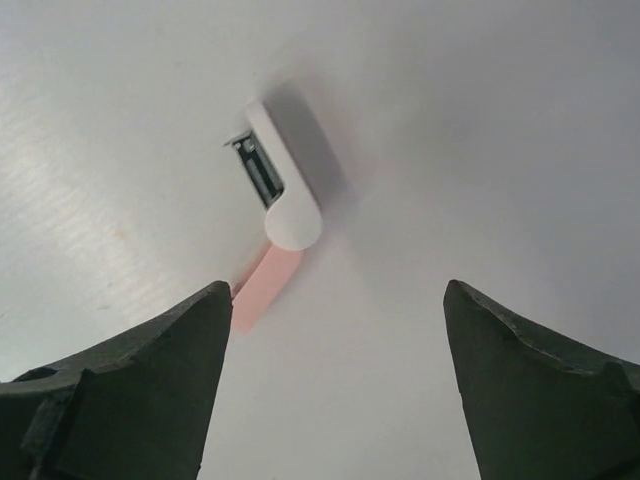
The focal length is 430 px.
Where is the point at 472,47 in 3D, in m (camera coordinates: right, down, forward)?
(0.072, -0.091, 0.199)

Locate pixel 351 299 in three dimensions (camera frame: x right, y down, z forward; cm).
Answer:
(1.8, 3.3, 23.8)

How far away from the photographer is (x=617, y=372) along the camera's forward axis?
70 mm

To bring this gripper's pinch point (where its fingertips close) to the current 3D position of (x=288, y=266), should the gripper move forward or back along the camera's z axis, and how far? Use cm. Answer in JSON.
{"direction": "forward", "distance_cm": 7.3}

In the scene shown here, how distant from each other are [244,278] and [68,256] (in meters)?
0.08

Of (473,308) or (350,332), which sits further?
(350,332)

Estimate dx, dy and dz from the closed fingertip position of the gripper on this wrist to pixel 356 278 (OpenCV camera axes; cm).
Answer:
(1.4, 0.4, 8.4)

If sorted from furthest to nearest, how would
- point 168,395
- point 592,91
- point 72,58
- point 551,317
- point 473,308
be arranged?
point 551,317
point 592,91
point 72,58
point 473,308
point 168,395

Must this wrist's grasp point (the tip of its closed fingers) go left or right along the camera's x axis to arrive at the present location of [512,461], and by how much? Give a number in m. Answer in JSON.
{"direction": "right", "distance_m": 0.036}

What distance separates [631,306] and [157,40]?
305mm

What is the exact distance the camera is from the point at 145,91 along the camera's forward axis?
19.2 centimetres

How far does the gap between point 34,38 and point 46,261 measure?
0.326 ft

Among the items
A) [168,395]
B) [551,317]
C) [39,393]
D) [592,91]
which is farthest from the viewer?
[551,317]

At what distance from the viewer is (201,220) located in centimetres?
21.4

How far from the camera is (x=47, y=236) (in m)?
0.21

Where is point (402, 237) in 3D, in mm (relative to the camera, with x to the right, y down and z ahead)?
(44, -1, 228)

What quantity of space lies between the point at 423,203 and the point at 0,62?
0.20 m

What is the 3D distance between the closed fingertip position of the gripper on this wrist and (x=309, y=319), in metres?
0.10

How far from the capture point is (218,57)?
19.0 centimetres

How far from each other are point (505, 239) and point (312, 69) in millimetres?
138

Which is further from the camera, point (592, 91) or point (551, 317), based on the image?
point (551, 317)

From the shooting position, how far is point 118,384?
7.4 centimetres

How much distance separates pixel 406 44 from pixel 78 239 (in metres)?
0.18

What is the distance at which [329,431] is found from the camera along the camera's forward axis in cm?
26.8

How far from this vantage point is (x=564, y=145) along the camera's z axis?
0.722ft

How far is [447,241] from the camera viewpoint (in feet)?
0.76

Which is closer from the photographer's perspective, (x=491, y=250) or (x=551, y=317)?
(x=491, y=250)
